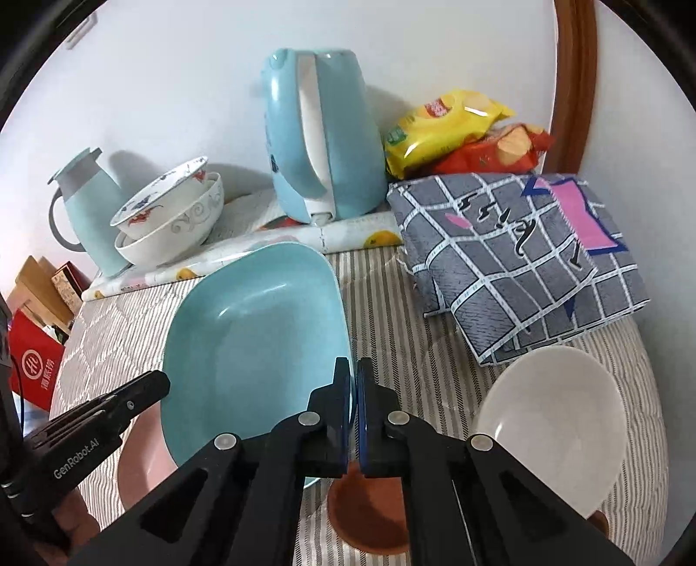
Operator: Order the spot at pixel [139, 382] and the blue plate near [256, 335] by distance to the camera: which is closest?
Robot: the spot at pixel [139, 382]
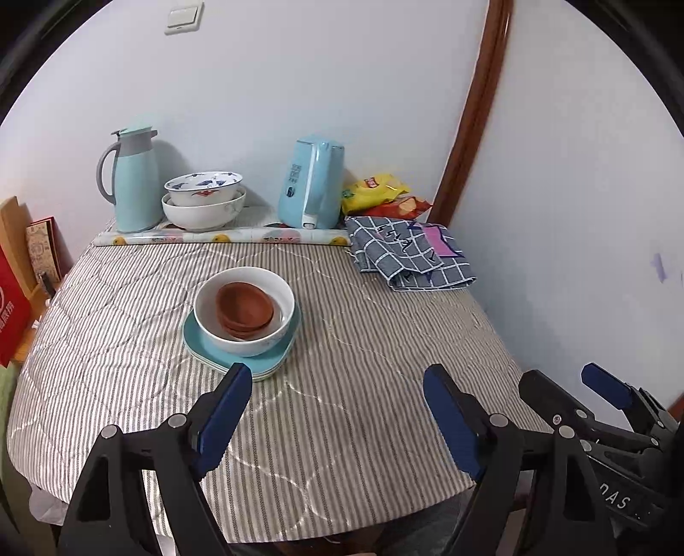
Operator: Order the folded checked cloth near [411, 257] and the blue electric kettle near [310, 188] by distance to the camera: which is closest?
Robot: the blue electric kettle
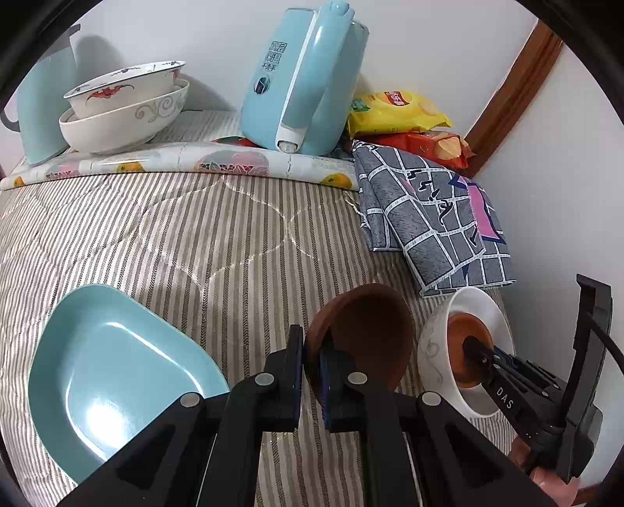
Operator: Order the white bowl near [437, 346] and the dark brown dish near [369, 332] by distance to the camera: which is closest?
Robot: the dark brown dish
